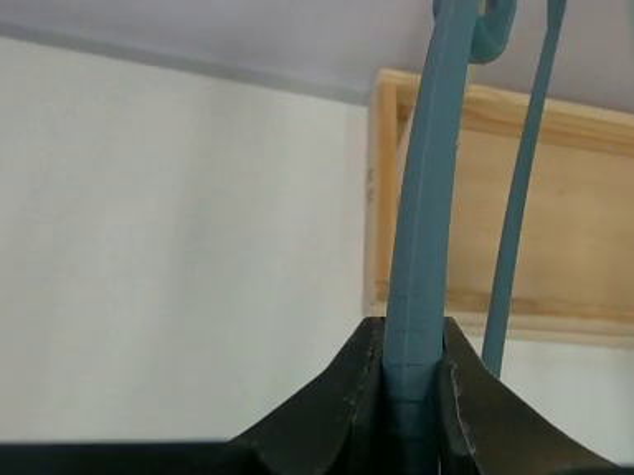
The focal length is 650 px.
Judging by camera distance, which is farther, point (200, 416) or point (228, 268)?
point (228, 268)

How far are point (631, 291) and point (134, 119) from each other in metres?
0.479

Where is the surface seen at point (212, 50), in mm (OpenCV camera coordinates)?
(-98, -178, 635)

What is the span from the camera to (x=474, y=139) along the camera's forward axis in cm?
63.5

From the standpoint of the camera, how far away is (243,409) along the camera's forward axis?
18.91 inches

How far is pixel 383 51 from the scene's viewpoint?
0.618m

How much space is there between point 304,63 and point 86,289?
0.292 metres

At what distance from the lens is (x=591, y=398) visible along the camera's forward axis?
1.705 feet

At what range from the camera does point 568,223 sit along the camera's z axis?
0.600 meters

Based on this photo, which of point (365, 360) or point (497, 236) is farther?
point (497, 236)

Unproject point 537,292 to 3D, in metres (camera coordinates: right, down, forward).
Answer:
(0.197, 0.050, 0.557)

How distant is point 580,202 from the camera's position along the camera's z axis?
61.5cm

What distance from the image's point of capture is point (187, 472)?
1.37 inches

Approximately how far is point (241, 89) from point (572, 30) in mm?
313

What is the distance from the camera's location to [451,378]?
0.347ft

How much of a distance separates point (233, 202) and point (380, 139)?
137 millimetres

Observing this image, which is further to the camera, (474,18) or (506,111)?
(506,111)
